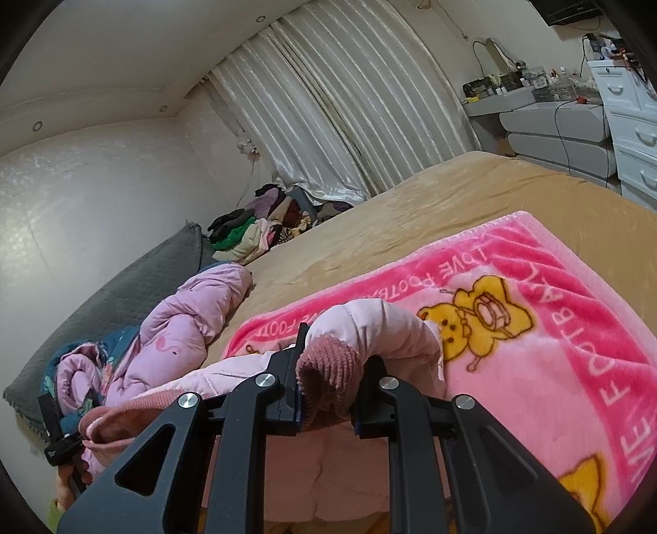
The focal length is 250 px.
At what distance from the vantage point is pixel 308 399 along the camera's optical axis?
77mm

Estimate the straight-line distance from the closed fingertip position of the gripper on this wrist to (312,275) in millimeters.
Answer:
885

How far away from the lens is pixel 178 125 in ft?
8.203

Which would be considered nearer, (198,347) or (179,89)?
(198,347)

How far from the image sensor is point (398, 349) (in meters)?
0.105

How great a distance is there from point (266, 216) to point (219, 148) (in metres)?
1.309

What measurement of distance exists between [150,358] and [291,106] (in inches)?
99.50

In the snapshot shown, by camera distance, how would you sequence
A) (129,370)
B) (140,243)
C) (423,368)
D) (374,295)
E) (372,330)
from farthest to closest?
1. (140,243)
2. (129,370)
3. (374,295)
4. (423,368)
5. (372,330)

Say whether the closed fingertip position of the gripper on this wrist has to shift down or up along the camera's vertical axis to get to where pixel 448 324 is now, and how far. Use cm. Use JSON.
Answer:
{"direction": "down", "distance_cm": 6.1}

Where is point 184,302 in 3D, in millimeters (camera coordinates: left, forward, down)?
(618, 973, 139)

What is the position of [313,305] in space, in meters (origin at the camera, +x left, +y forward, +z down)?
(0.038, 0.747, 0.106)

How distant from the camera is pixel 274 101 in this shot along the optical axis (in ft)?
7.216

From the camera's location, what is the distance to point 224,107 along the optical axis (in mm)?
2356

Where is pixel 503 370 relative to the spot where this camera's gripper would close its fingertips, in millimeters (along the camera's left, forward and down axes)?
(-245, 138, 103)

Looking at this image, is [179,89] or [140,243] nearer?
[140,243]

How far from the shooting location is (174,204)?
215.8 centimetres

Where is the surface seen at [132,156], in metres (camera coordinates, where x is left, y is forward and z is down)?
(1.967, 1.791, -1.154)

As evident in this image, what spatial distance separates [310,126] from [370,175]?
806 mm

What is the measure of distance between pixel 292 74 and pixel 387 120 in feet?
3.655

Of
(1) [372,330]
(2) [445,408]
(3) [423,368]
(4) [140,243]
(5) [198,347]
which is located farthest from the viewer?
(4) [140,243]

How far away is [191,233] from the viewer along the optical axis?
79.15 inches

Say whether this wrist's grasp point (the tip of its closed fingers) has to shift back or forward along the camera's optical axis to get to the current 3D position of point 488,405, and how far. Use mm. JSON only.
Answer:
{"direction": "forward", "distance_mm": 115}

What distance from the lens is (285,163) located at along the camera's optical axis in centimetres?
256.7

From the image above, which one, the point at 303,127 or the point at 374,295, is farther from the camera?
the point at 303,127

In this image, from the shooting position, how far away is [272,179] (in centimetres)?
272.0

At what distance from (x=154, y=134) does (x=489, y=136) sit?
3734 millimetres

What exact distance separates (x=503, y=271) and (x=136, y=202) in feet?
8.371
